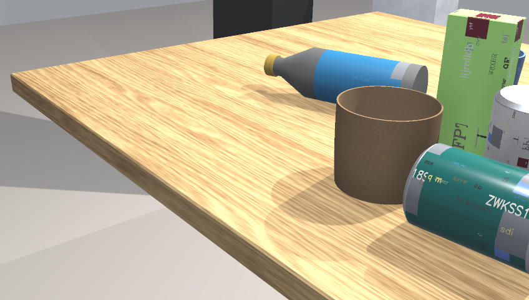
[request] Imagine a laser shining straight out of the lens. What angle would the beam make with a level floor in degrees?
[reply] approx. 24 degrees
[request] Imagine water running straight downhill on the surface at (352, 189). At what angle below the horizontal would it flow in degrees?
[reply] approx. 85 degrees
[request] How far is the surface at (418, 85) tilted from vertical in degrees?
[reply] approx. 0 degrees
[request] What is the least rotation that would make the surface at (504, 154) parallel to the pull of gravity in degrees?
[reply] approx. 0 degrees
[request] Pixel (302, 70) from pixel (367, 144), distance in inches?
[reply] approx. 10.8 inches
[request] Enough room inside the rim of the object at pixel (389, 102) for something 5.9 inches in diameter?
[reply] no
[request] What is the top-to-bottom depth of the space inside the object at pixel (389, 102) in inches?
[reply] approx. 3.0 inches
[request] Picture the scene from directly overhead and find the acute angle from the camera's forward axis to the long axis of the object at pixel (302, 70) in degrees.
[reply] approx. 59 degrees
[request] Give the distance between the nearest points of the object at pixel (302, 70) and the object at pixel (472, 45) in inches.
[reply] approx. 3.2 inches
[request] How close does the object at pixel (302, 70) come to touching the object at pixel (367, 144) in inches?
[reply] approx. 3.0 inches
